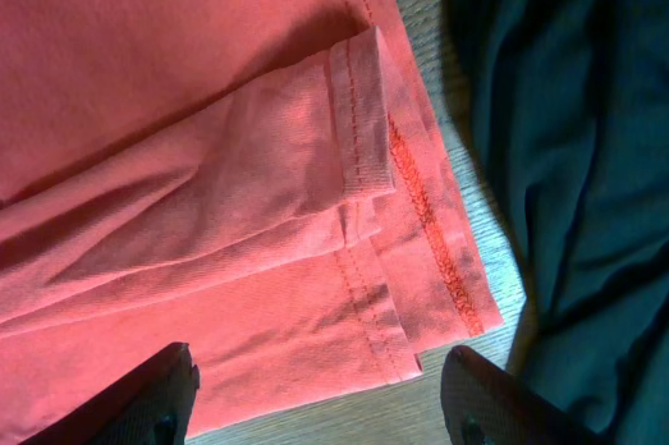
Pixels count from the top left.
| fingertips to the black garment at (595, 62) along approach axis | 0.058m. |
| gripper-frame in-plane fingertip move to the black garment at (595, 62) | Right by 0.082m and up by 0.061m. |
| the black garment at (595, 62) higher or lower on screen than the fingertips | Higher. |
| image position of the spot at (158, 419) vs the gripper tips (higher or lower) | Lower. |
